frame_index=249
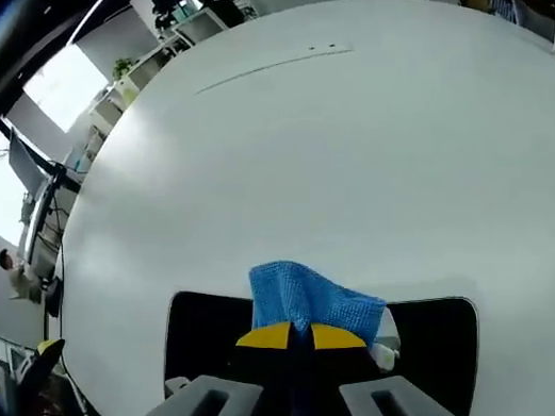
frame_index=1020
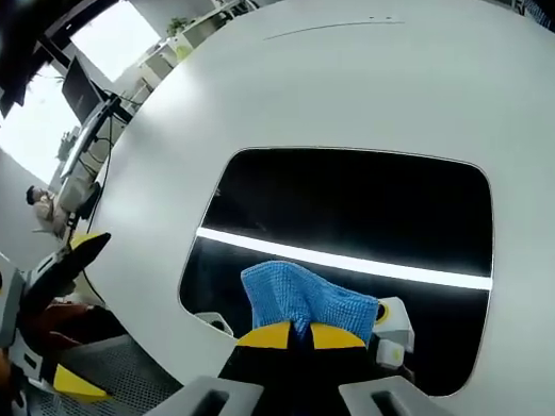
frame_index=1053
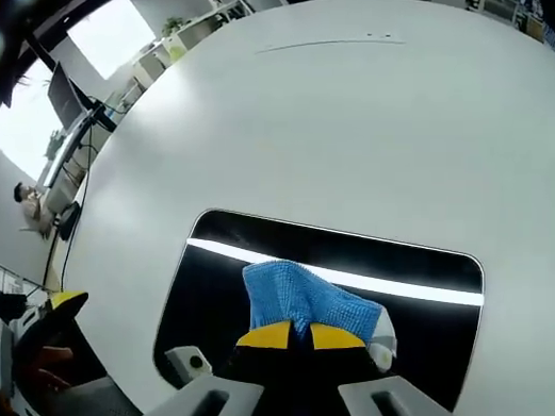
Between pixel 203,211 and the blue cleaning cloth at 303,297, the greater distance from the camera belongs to pixel 203,211.
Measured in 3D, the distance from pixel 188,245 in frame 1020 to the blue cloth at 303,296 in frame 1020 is 138 mm.
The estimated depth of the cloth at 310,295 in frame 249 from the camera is 109 mm.
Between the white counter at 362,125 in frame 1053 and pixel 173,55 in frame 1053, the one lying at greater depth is pixel 173,55 in frame 1053.
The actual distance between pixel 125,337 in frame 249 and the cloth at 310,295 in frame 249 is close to 210 mm.
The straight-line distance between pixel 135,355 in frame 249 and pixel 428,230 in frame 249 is 277 mm.
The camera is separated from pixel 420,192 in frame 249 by 137 mm.
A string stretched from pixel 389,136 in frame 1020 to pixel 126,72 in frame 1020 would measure 4779 mm.
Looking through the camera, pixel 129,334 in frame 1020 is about 192 mm away.
